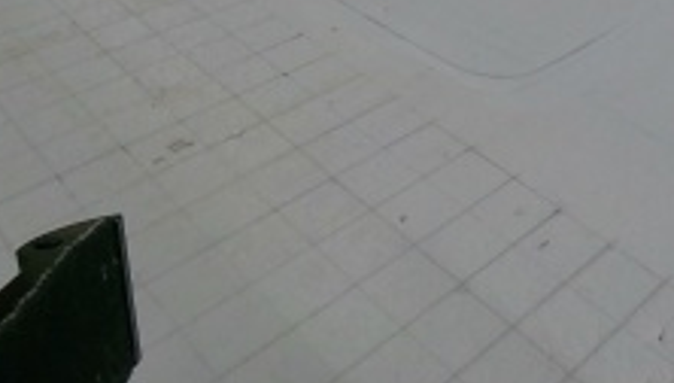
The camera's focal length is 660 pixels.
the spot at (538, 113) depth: 24.9 centimeters
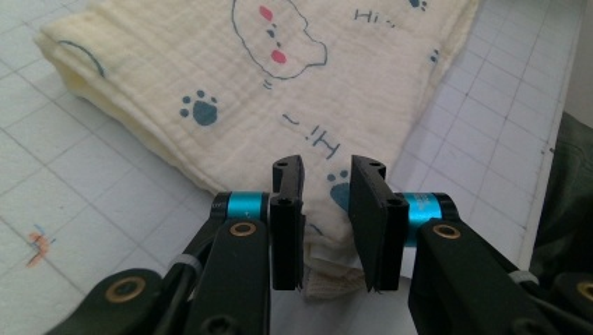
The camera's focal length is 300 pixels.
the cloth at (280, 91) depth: 14.1 centimeters
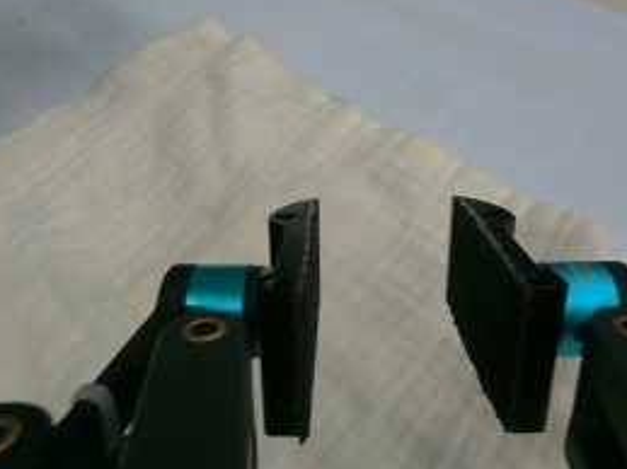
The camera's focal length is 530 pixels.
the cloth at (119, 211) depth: 23.3 centimeters
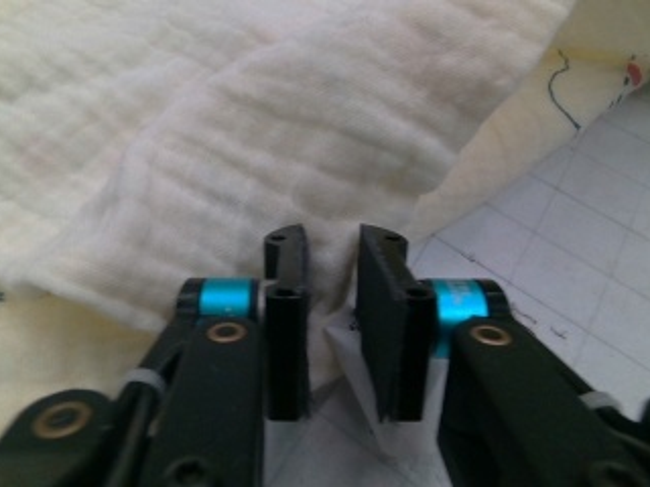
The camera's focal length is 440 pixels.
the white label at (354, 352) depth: 9.1 centimeters
